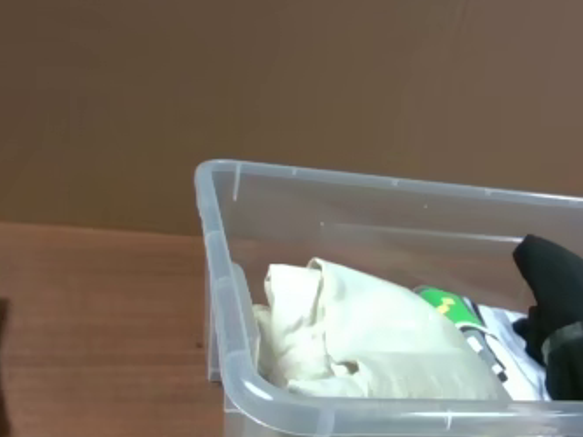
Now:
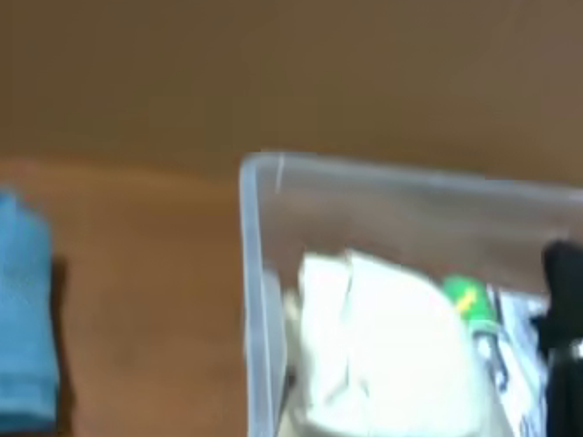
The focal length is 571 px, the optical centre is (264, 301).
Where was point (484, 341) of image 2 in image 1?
[471, 337]
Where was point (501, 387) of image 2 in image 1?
[499, 375]
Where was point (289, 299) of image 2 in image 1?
[258, 307]
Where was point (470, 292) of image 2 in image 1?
[447, 299]
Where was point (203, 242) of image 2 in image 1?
[159, 284]
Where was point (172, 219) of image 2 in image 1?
[125, 265]
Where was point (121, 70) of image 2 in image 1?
[71, 118]
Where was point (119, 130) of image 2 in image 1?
[69, 182]
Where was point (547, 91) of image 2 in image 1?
[487, 128]
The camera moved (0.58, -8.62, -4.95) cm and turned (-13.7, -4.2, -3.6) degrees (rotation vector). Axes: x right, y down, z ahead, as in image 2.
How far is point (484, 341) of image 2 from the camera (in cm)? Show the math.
Match in image 1: (471, 337)
Lens distortion: small
With the camera's turn undone = (471, 337) rotated by (13.7, 4.2, 3.6) degrees = (524, 213)
Shift in y = 213 - 341 = -128 px
Pixels from centre = 213 - 301 = -88 px
Depth = (focal length * move down - pixels from centre * move ahead) / shift = (571 * (-8.62) - (-88) * (-4.95)) / (-128) = (-4922.02 - 435.6) / (-128) = -5357.62 / (-128) = 41.9 cm
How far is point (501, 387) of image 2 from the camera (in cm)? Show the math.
Match in image 1: (499, 375)
Lens distortion: small
With the camera's turn undone = (499, 375) rotated by (13.7, 4.2, 3.6) degrees = (547, 254)
Shift in y = 254 - 387 = -133 px
Pixels from centre = 254 - 301 = -47 px
Depth = (focal length * move down - pixels from centre * move ahead) / shift = (571 * (-8.62) - (-47) * (-4.95)) / (-133) = (-4922.02 - 232.65) / (-133) = -5154.67 / (-133) = 38.8 cm
